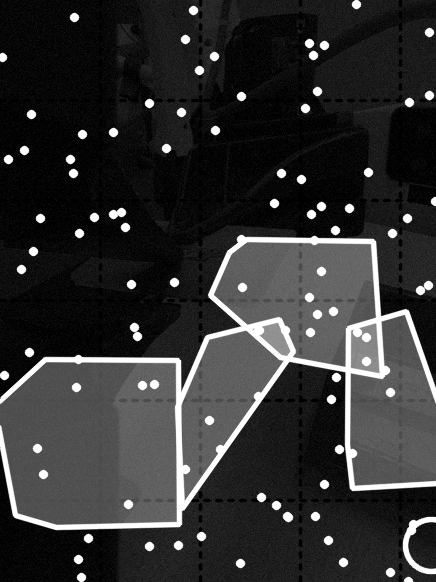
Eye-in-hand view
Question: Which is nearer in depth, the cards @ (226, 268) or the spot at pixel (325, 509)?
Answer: The cards @ (226, 268).

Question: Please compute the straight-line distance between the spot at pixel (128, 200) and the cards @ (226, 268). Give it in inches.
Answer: 2.3 inches.

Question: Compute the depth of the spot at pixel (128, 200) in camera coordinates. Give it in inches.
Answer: 3.4 inches.

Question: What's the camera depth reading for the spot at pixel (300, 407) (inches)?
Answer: 12.8 inches.

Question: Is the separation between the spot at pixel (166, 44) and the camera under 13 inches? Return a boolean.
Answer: False

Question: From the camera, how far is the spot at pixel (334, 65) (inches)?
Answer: 24.3 inches.

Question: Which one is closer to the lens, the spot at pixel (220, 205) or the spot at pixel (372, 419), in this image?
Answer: The spot at pixel (220, 205).

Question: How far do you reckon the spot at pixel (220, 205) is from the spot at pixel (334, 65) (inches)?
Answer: 23.7 inches.

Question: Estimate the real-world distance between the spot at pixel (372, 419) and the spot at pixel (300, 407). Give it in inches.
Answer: 2.4 inches.

